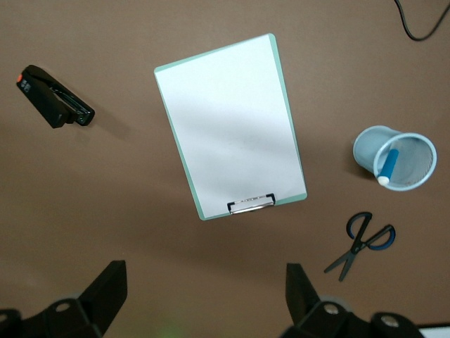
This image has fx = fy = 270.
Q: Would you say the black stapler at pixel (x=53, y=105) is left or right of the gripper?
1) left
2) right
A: 1) left
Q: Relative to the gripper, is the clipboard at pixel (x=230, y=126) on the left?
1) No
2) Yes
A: 1) No
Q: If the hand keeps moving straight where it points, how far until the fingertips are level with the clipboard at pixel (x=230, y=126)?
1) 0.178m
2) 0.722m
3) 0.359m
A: 3) 0.359m
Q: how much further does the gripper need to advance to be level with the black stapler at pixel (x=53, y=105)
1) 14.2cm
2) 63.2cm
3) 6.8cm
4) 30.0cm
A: 4) 30.0cm
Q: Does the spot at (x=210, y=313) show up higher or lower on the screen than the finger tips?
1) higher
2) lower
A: 2) lower
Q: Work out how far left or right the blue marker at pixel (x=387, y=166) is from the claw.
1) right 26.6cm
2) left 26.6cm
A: 1) right 26.6cm
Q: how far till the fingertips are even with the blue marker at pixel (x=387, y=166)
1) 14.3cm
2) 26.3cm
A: 2) 26.3cm
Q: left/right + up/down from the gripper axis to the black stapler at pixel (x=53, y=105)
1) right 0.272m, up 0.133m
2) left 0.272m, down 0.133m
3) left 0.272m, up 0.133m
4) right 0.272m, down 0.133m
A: 3) left 0.272m, up 0.133m
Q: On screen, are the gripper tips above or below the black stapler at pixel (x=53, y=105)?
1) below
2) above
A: 1) below
